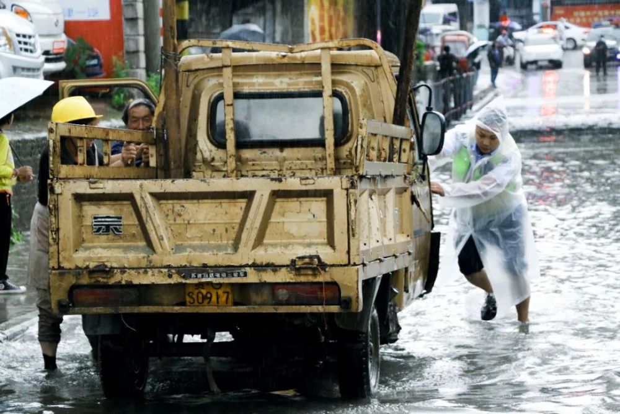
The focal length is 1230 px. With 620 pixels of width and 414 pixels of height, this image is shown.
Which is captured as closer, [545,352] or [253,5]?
[545,352]

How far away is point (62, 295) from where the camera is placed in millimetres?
6660

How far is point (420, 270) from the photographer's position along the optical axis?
8.88 meters

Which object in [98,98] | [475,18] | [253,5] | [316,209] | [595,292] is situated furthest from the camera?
[475,18]

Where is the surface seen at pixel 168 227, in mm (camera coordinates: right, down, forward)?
(-762, 111, 6656)

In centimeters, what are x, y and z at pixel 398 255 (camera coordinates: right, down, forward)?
(54, 29, 750)

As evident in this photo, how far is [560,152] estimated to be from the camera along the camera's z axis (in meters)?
22.9

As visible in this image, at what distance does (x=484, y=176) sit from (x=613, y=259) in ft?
11.0

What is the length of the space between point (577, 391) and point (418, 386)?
101 centimetres

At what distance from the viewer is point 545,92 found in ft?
133

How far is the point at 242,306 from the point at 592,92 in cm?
3447

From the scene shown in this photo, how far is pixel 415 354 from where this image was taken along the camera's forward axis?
29.3 feet

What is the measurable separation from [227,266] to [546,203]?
10608mm

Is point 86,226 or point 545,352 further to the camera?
point 545,352

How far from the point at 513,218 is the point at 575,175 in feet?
32.0

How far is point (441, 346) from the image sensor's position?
360 inches

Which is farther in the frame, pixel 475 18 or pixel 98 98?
pixel 475 18

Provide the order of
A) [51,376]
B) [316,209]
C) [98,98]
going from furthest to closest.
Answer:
[98,98] > [51,376] > [316,209]

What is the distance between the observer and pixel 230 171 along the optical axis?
8.20 metres

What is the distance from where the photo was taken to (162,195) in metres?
6.62

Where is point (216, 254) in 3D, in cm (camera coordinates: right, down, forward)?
(-49, 25, 653)

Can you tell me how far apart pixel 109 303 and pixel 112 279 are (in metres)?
0.13

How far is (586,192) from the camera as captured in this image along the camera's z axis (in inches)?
681
